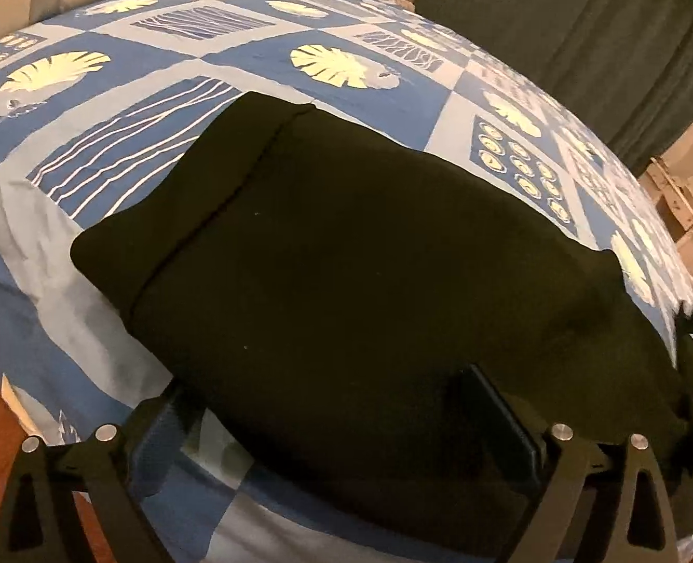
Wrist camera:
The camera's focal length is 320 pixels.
(1) Distance, the surface at (535, 302) to the surface at (303, 387)?
(A) 19.5 cm
(B) 11.0 cm
(C) 61.1 cm
(D) 34.6 cm
Solution: (B) 11.0 cm
(2) Of the surface at (463, 135) and the surface at (535, 302), which has the smaller depth?
(A) the surface at (535, 302)
(B) the surface at (463, 135)
Solution: (A) the surface at (535, 302)
(3) What's the range from the camera to the surface at (488, 259)?
(A) 13.1 cm
(B) 20.8 cm
(C) 32.9 cm
(D) 52.1 cm
Solution: (A) 13.1 cm
(4) Am I right that the surface at (448, 194) is closer to the camera than the surface at (303, 387), or not?
(A) No
(B) Yes
Solution: (A) No
